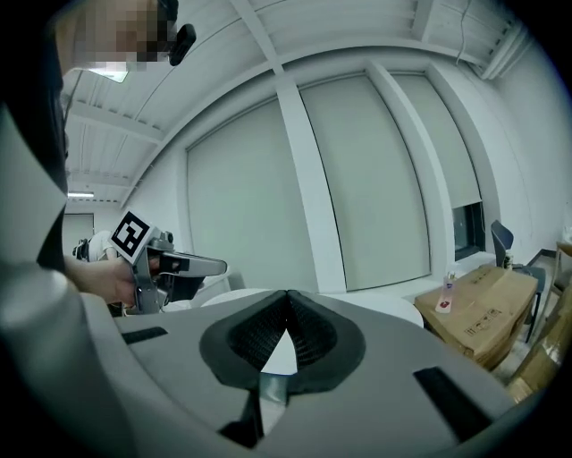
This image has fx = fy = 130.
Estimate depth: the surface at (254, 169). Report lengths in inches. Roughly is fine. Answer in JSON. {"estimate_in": 52}
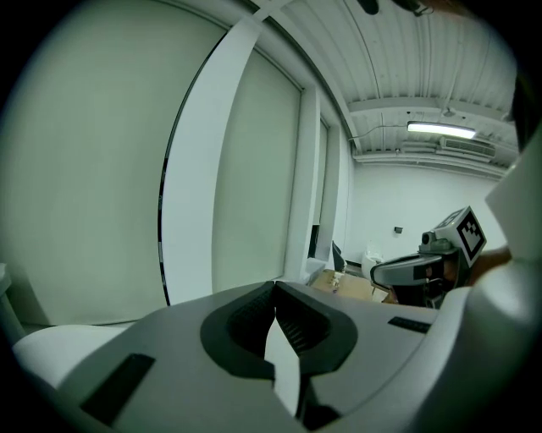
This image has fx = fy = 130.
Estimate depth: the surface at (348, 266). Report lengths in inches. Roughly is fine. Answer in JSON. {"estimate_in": 102}
